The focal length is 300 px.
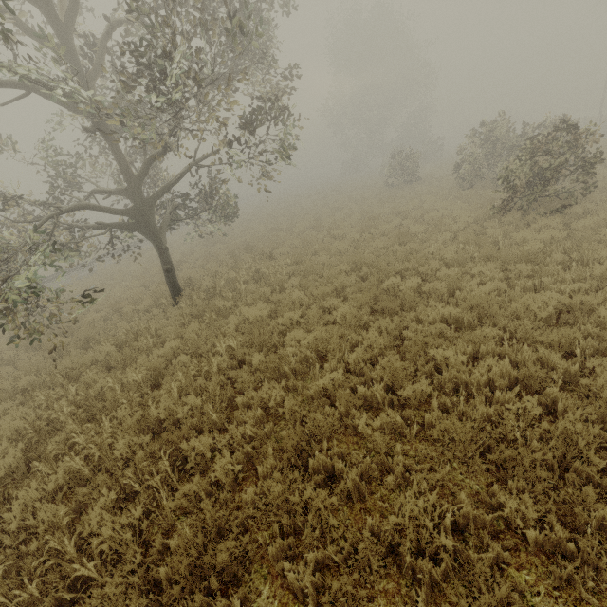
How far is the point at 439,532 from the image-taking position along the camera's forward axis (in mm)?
3150

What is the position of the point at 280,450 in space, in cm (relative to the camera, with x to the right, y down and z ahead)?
(-36, 226, 464)

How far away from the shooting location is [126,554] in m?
3.60

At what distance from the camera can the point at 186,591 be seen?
10.2ft

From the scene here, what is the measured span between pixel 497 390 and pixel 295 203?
2910 centimetres

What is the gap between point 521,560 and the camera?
2.87 meters

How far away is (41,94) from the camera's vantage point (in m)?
8.27

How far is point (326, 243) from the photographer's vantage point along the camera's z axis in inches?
554

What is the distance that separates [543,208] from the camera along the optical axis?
1029 cm

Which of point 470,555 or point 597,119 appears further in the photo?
point 597,119

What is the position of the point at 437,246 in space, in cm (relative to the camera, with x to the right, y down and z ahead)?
(439, -188, 993)

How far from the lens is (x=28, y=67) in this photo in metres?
5.88

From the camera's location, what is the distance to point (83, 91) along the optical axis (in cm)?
593

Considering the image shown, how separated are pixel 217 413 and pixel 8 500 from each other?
318 centimetres

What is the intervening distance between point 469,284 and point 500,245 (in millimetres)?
2860

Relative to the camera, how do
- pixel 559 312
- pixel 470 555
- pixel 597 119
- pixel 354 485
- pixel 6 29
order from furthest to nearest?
pixel 597 119, pixel 559 312, pixel 6 29, pixel 354 485, pixel 470 555

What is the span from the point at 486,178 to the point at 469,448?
19332 millimetres

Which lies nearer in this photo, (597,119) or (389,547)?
(389,547)

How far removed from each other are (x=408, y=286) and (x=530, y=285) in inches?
101

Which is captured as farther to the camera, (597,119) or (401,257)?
(597,119)

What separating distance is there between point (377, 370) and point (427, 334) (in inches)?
59.2

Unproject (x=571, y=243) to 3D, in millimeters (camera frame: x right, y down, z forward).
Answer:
(7038, -1582, 7973)

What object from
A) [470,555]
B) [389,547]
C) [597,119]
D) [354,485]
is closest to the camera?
[470,555]
